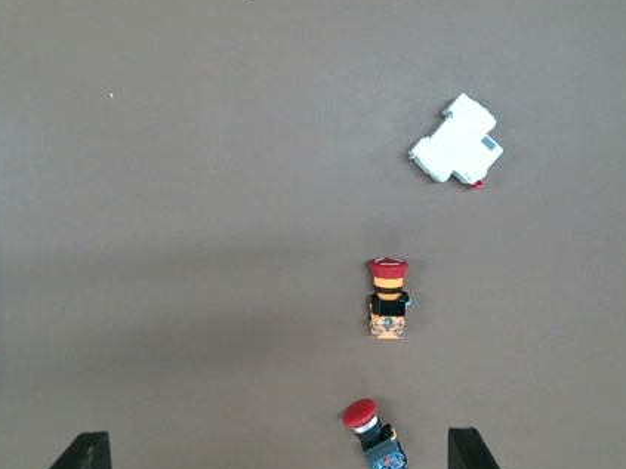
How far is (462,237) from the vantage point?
1.915ft

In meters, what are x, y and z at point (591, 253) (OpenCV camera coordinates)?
(0.284, 0.020, 0.580)

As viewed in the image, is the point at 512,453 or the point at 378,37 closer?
the point at 378,37

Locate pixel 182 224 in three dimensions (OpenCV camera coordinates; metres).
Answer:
(-0.134, -0.011, 0.592)

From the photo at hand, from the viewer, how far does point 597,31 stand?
55.6cm

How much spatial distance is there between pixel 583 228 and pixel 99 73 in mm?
515

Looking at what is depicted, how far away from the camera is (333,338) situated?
600 mm

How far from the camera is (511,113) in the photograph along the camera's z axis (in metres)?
0.568

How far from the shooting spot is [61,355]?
0.612 m

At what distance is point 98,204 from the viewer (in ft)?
1.944

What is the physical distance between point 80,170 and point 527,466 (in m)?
0.564

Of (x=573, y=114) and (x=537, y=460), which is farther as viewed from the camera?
(x=537, y=460)

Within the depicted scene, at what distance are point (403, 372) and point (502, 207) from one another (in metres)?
0.199

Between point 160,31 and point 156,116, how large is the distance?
3.29 inches

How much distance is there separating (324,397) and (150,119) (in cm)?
34.1

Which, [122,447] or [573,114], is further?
[122,447]

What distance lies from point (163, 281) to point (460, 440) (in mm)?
496

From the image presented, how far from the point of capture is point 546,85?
0.564 meters

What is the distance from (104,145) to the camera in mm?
586

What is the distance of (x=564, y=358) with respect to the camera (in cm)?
59.3

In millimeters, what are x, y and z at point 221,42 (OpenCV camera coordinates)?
(-91, -192, 570)
